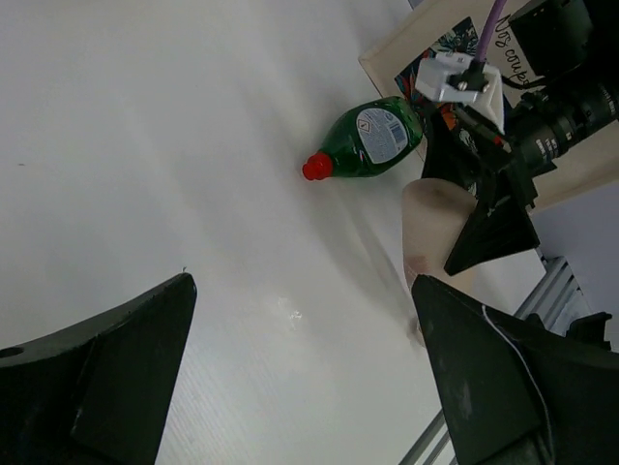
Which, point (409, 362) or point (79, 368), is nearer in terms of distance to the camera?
point (79, 368)

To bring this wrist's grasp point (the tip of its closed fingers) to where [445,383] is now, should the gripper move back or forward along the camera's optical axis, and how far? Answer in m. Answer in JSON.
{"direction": "back", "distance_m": 0.033}

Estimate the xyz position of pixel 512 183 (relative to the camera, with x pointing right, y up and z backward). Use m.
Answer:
(0.151, 0.039, -0.281)

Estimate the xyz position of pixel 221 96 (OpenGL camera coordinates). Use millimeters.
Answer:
(-100, 156, -421)

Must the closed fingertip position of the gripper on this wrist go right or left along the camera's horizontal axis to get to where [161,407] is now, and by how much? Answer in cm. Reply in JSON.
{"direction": "left", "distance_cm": 4.5}

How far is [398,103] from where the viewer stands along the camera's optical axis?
52.3cm

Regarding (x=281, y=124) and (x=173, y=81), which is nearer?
(x=173, y=81)

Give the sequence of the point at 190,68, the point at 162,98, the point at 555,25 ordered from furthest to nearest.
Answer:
the point at 190,68
the point at 162,98
the point at 555,25

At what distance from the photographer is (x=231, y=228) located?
1.257 feet

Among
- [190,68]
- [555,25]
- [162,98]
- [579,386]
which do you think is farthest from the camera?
[190,68]

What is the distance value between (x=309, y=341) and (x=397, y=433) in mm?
155

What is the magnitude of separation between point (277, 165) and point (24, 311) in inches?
10.74

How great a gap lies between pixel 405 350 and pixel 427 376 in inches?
1.83

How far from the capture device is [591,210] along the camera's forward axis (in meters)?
0.71

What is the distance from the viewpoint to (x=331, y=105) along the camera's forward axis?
516mm

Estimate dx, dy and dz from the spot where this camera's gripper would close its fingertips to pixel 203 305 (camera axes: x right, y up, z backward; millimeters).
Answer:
(-97, -45, -197)

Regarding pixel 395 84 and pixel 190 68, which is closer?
pixel 190 68

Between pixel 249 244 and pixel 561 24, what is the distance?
319 mm

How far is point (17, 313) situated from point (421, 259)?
33.5cm

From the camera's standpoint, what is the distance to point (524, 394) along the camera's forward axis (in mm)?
74

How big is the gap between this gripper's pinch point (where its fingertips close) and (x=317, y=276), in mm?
277

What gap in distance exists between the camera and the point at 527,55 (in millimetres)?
307

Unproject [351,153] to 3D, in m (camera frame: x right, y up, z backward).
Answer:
(0.048, 0.098, -0.448)

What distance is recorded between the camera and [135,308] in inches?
4.12

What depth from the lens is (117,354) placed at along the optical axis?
90 millimetres

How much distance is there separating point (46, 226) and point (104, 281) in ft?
0.20

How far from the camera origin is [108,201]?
325mm
